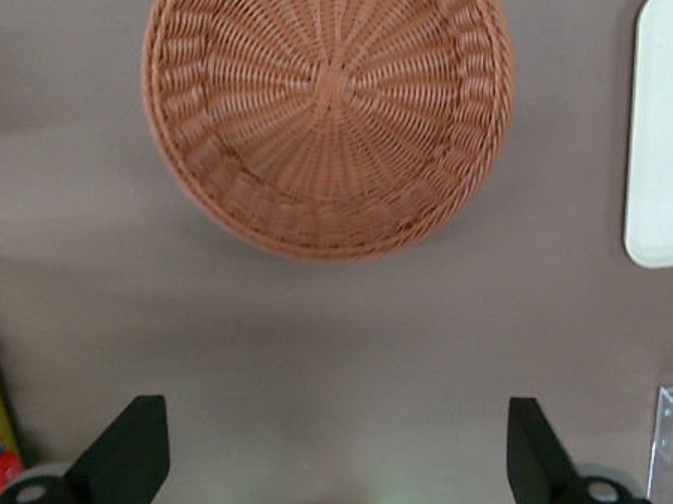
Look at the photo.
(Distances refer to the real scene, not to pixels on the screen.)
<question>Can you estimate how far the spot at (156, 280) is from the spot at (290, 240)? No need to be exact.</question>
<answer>159 mm.</answer>
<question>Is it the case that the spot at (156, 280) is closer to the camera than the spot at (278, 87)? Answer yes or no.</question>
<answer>No.</answer>
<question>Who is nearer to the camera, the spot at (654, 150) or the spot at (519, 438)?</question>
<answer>The spot at (519, 438).</answer>
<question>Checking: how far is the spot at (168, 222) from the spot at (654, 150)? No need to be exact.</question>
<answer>464 mm.</answer>
